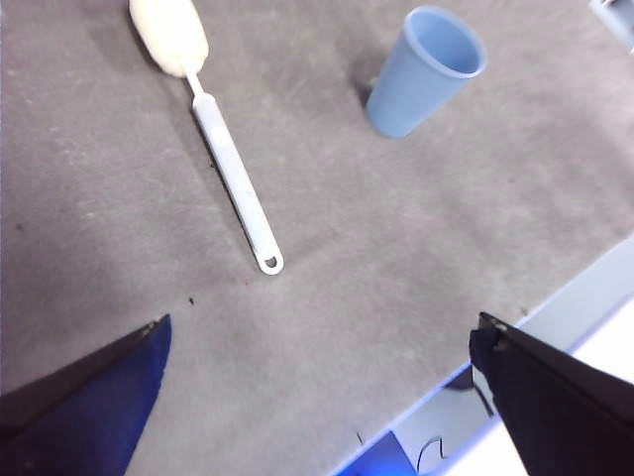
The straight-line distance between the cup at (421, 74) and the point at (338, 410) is 0.292 meters.
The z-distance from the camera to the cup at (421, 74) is 0.402 meters.
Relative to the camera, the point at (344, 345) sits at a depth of 0.357 meters.
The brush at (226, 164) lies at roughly 0.374 meters from the camera.
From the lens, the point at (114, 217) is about 0.332 meters away.
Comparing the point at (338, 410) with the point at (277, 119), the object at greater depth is the point at (277, 119).
